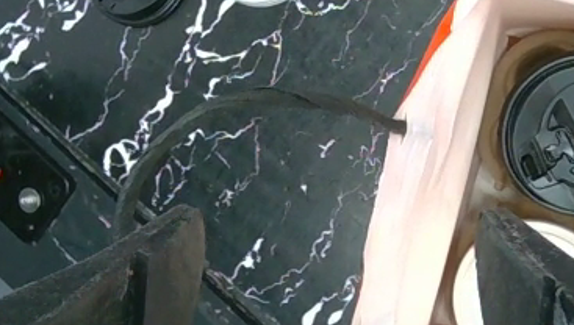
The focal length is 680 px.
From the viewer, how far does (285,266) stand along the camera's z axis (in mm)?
523

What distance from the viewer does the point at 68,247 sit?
588 mm

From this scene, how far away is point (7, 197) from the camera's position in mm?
596

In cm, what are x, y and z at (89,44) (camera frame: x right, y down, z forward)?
(-15.6, -9.5, 56.4)

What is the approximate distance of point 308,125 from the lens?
0.51m

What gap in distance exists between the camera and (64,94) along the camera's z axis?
57.6 centimetres

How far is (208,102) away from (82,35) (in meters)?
0.13

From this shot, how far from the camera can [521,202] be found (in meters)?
0.39

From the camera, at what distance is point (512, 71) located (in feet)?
1.19

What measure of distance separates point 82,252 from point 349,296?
22.9 cm

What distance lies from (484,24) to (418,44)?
0.24 metres

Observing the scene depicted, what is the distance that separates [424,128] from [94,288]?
154 mm

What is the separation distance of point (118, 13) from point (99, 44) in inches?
1.65

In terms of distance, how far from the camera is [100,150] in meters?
0.57

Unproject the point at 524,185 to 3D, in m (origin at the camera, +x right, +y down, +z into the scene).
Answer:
(0.127, 0.012, 0.350)

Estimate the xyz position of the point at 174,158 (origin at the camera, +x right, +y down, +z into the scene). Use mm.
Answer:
(-86, -4, 547)

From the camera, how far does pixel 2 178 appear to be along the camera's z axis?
596 mm

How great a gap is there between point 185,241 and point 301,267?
15.22 inches
